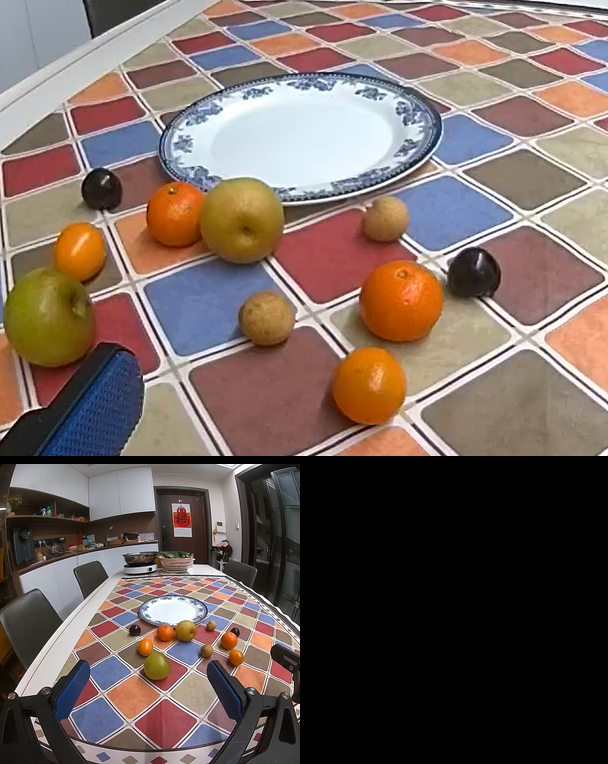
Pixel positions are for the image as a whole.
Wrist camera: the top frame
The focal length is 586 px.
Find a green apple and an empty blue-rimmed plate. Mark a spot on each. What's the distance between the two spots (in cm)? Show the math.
Green apple: at (48, 318), depth ~ 23.2 cm
Empty blue-rimmed plate: at (422, 128), depth ~ 44.5 cm
Gap across the image ~ 21.0 cm
Depth gap = 44.5 - 23.2 = 21.3 cm
Distance = sqrt(gap across the image**2 + depth gap**2) = sqrt(21.0**2 + 21.3**2) = 29.9 cm
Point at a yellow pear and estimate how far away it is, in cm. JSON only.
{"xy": [239, 220], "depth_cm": 30.4}
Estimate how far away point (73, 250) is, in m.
0.296
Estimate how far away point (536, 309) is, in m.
0.292
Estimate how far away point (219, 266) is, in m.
0.323
